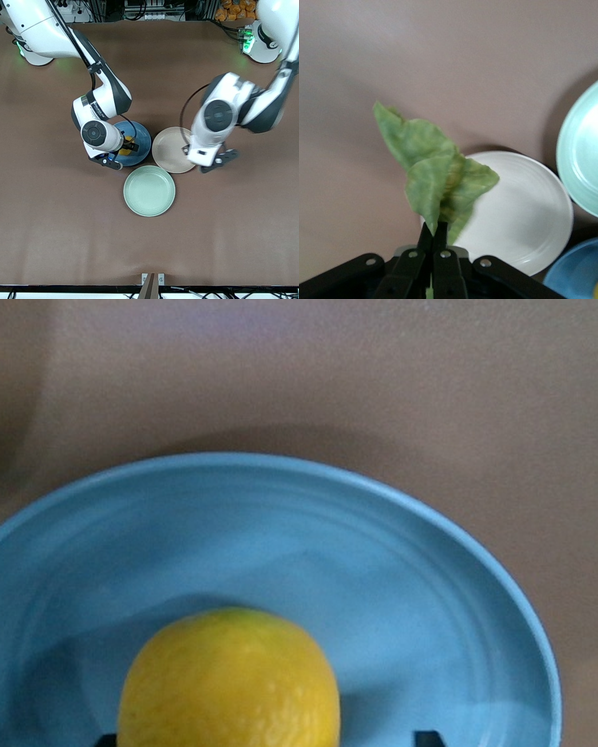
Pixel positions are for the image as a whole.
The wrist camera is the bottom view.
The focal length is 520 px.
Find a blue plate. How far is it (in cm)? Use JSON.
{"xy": [411, 580], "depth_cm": 15.5}
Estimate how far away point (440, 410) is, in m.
0.14
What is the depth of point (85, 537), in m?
0.15
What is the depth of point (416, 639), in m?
0.16
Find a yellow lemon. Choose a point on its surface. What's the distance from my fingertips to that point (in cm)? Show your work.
Where the fingertips would meet: pixel (272, 742), depth ≈ 16.4 cm
Yellow lemon: pixel (231, 727), depth ≈ 12.5 cm
Ahead = object depth - fingertip depth = 12.5 - 16.4 = -3.9 cm
Right of the fingertips ≈ -0.8 cm
Down from the fingertips ≈ -1.8 cm
Distance = √(ahead² + right² + down²) = √((-3.9)² + (-0.8)² + (-1.8)²) = 4.4 cm
